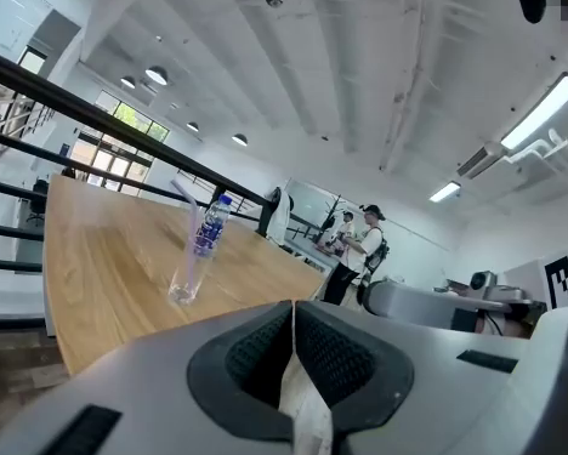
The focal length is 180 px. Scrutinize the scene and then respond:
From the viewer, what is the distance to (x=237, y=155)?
21.322 feet

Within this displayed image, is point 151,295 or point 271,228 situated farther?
point 271,228

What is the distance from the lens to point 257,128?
6.327 m

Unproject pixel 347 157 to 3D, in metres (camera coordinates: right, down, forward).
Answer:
(2.009, -2.221, 5.344)

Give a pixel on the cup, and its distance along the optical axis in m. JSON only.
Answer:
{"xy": [185, 273], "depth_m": 0.331}

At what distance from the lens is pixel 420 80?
67.32 inches

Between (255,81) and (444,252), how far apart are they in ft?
23.419

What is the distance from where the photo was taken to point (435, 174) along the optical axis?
12.362 ft

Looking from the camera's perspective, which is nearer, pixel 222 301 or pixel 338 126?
pixel 222 301

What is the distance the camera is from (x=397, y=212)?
4.799 m

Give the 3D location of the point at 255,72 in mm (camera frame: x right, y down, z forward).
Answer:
(-745, -3828, 3645)

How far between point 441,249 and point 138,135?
21.075 feet

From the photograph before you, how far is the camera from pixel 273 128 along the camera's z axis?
20.020 ft

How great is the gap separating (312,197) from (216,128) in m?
5.140

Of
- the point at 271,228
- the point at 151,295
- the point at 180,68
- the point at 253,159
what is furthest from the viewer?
the point at 253,159

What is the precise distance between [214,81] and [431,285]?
344.77 inches

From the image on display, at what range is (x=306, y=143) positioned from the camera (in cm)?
574.8

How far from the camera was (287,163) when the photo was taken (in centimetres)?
592.0
